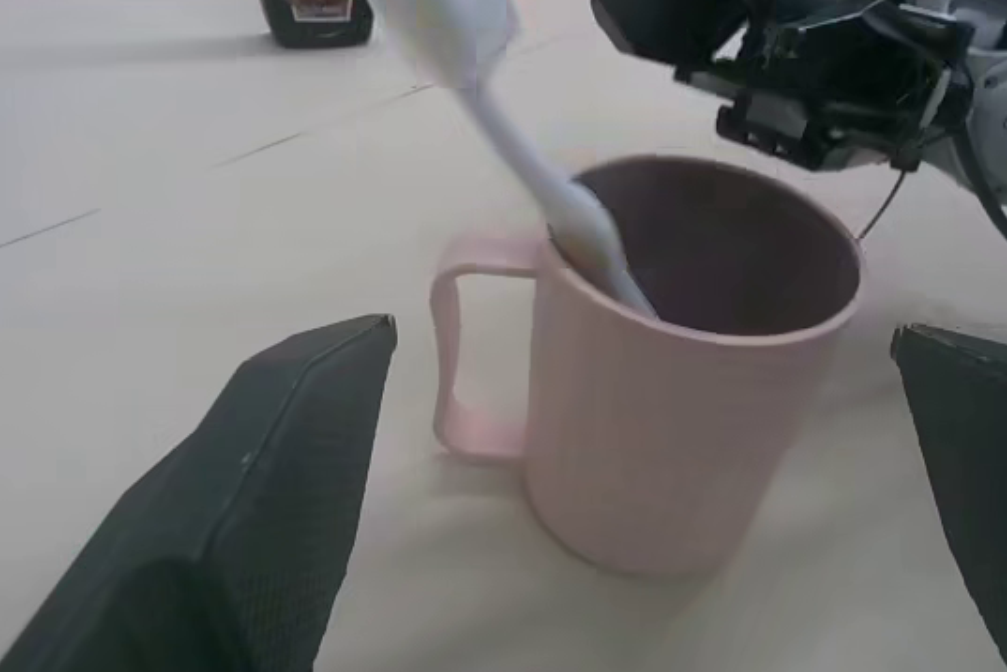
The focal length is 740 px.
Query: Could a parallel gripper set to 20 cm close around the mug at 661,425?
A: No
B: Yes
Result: B
